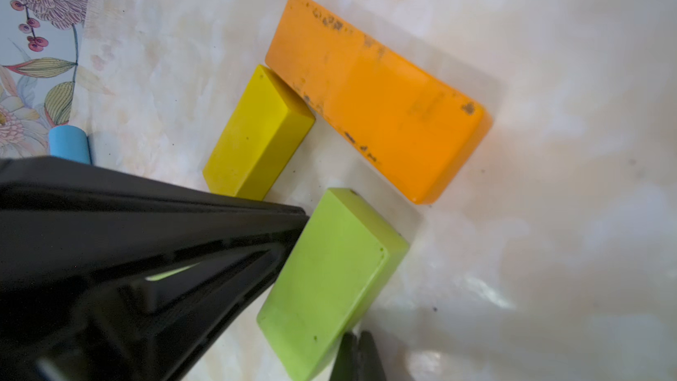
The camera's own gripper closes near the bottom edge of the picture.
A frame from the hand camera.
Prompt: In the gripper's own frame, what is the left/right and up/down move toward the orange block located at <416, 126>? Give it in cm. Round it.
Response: The gripper should go 1 centimetre right and 7 centimetres up.

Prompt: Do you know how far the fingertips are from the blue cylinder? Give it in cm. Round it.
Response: 39 centimetres, roughly.

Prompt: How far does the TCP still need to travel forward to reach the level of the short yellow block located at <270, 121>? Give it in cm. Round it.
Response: Close to 5 centimetres.

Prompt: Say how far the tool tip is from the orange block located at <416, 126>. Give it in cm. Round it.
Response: I'd put it at 7 centimetres.

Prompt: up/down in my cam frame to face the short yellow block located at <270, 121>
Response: Direction: up.

